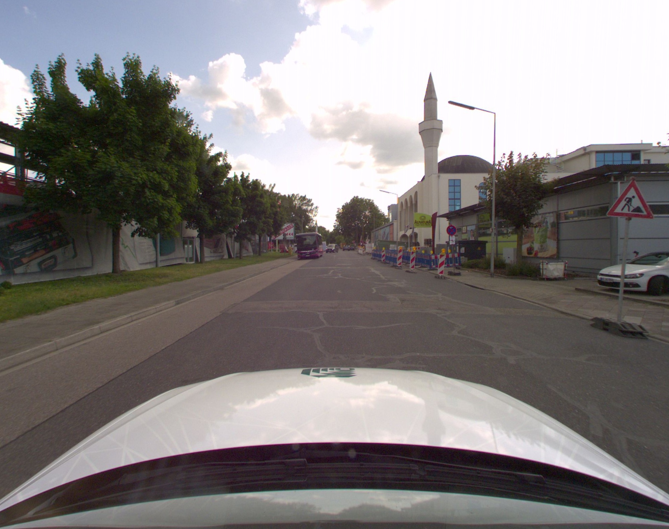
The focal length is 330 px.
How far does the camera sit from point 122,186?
36.8 feet

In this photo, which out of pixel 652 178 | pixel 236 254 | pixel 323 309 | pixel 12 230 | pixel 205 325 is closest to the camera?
pixel 205 325

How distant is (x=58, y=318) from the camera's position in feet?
23.4

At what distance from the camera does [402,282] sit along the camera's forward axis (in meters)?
13.8

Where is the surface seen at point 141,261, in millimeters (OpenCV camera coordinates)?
(-11410, -227, 18959)

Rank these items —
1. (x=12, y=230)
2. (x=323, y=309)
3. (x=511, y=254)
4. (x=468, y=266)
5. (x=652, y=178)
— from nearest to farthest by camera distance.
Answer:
(x=323, y=309)
(x=12, y=230)
(x=652, y=178)
(x=468, y=266)
(x=511, y=254)

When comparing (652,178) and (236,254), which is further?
(236,254)

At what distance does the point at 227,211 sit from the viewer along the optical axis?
2297 centimetres

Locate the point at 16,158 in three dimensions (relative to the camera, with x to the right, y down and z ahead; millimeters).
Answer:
(-12986, -4262, 12658)

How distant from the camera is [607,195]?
645 inches

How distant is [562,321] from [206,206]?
2016 centimetres

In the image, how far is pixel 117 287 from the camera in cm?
1078

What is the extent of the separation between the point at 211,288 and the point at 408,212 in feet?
205

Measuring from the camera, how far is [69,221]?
559 inches

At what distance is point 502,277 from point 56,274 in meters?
20.3

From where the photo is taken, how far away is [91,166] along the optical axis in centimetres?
1189

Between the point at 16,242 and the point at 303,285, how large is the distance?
10.7 m

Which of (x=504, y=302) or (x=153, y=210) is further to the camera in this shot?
(x=153, y=210)

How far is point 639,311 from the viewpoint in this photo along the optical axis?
8460 mm

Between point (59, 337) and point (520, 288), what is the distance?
45.0 feet

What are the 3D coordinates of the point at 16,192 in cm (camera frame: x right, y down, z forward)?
(-1192, -266, 1169)

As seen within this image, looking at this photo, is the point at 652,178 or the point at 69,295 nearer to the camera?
the point at 69,295

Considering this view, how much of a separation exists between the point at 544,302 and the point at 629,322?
8.07 ft
